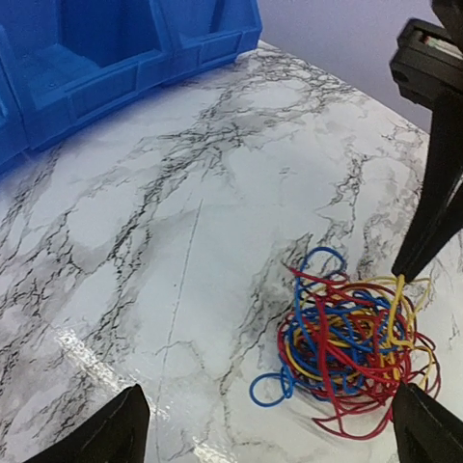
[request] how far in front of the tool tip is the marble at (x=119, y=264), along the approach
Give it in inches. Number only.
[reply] 4.2
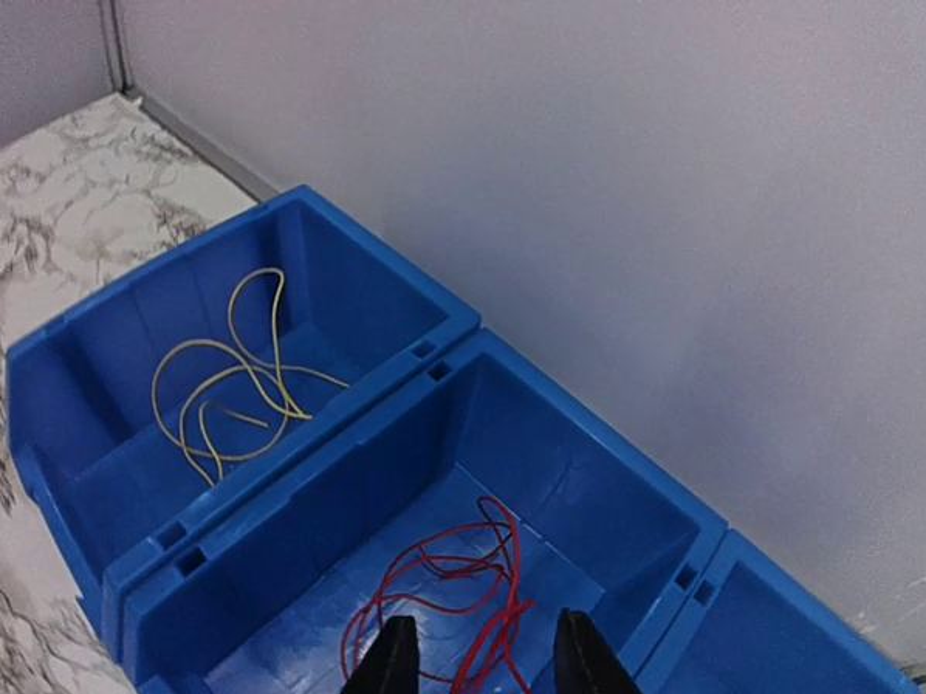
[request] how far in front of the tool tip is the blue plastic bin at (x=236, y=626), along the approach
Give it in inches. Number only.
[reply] 3.3
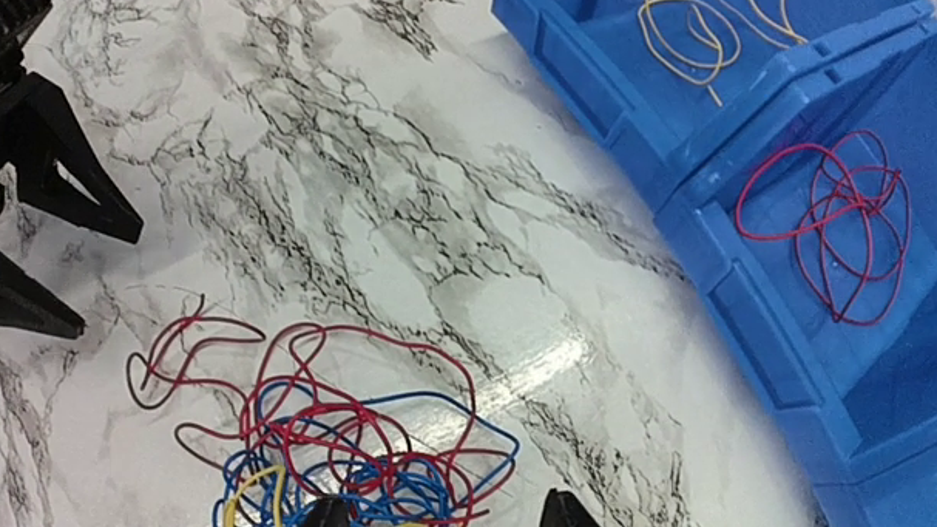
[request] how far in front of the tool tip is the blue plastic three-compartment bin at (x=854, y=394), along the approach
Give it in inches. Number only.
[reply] 3.9
